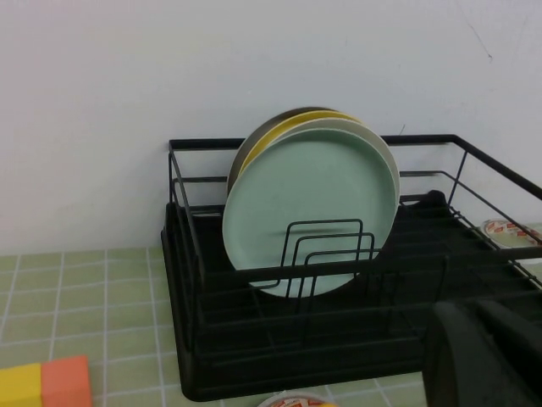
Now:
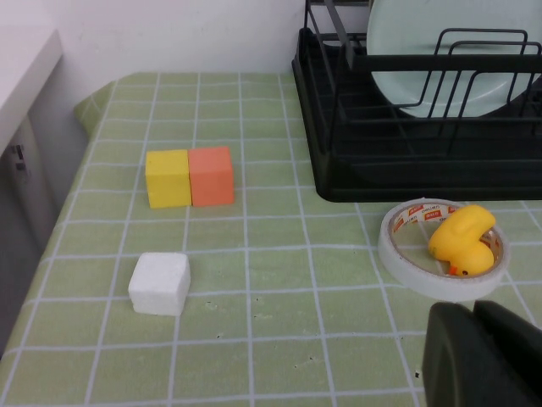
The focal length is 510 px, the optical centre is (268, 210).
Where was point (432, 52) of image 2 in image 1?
[284, 238]
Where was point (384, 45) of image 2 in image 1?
[239, 235]
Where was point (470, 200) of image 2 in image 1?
[329, 383]
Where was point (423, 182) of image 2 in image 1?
[284, 372]
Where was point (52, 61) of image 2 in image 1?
out of view
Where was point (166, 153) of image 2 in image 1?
[16, 372]
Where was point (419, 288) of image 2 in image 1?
out of view
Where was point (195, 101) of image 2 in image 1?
[56, 287]
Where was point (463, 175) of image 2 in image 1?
[319, 361]
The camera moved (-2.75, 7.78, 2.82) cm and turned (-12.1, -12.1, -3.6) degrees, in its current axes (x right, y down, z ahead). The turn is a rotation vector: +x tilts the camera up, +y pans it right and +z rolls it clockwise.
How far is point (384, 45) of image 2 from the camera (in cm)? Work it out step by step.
Match in image 1: (239, 235)
Lens distortion: small
Without the rotation = (239, 235) rotated by (12.1, 12.1, 3.6) degrees = (350, 127)
Shift in y = 127 − 45 = 82 px
Pixels from centre = 127 − 210 = -83 px
Depth = (focal length × move down − pixels from centre × move ahead) ÷ shift = (510 × 7.78 − (-83) × 2.82) ÷ 82 = (3967.8 − (-234.06)) ÷ 82 = 4201.86 ÷ 82 = 51.2 cm
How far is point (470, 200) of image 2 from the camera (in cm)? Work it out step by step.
Match in image 1: (329, 383)
Lens distortion: small
Without the rotation = (329, 383) rotated by (12.1, 12.1, 3.6) degrees = (429, 281)
Shift in y = 281 − 200 = 81 px
Pixels from centre = 281 − 210 = 71 px
Depth = (focal length × move down − pixels from centre × move ahead) ÷ shift = (510 × 7.78 − 71 × 2.82) ÷ 81 = (3967.8 − 200.22) ÷ 81 = 3767.58 ÷ 81 = 46.5 cm
